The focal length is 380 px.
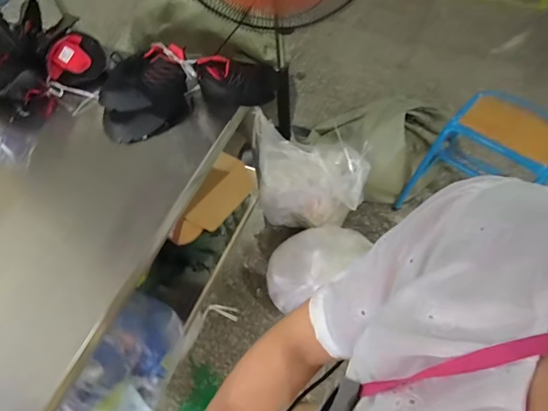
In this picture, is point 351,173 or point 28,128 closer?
point 28,128

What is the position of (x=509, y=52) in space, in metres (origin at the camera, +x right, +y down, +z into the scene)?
(1.303, -0.844, 2.089)

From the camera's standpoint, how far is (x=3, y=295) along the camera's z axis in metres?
1.286

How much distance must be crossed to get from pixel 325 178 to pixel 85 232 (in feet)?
2.957

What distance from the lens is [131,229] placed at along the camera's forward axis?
4.844 ft

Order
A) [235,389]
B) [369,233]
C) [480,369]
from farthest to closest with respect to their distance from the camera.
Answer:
[369,233] → [235,389] → [480,369]

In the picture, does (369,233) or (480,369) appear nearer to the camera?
(480,369)

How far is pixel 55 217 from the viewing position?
4.345 feet

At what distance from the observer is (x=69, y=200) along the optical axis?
132.0 centimetres

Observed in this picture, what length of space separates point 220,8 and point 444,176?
121.0 centimetres

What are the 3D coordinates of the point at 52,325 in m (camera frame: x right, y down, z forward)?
(-0.816, 0.443, 1.392)

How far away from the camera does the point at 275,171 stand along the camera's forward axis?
1.229 metres

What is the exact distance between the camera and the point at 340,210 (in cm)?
140.9

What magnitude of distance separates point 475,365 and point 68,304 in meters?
1.527

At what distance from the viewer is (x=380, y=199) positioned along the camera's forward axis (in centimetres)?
157.6

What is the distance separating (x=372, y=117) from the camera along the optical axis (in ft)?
5.580

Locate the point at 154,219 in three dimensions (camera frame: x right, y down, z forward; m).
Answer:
(-0.468, 0.056, 1.485)

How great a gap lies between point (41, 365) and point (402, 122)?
1569 millimetres

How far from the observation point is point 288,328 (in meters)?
0.403

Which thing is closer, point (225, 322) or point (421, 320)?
point (421, 320)

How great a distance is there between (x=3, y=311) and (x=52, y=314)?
0.151 m

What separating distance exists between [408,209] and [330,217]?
1.378 feet

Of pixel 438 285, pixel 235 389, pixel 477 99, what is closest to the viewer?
pixel 438 285
